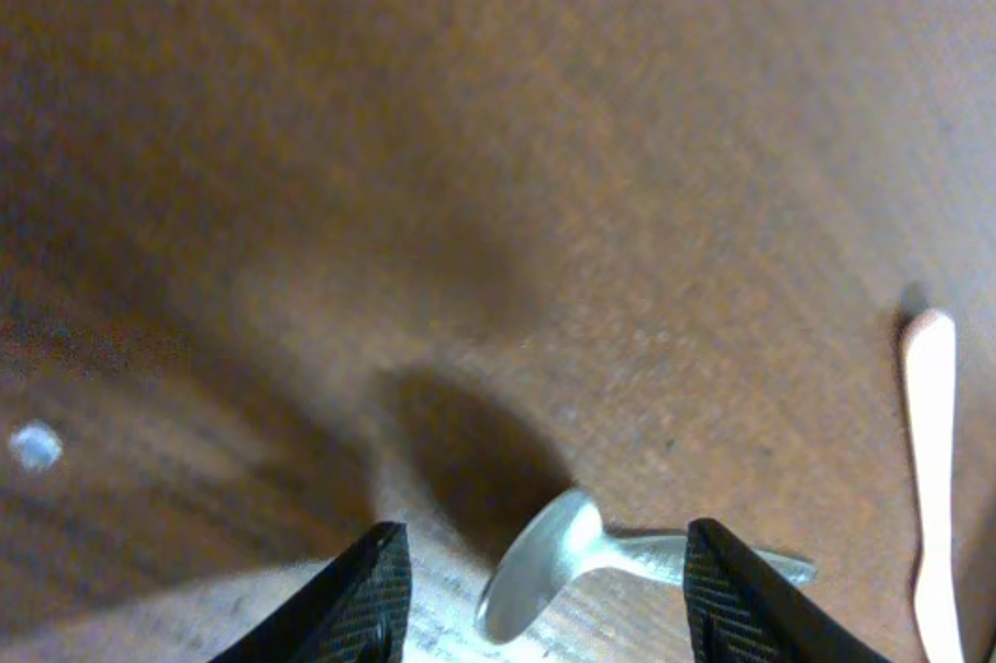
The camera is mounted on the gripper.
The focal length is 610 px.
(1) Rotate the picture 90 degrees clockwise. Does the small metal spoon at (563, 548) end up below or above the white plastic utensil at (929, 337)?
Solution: above
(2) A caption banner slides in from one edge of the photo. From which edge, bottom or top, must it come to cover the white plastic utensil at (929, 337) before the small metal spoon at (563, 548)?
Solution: top
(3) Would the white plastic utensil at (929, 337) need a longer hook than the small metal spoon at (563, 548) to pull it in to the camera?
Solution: yes
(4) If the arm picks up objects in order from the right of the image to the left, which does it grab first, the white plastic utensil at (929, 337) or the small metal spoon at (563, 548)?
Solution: the white plastic utensil
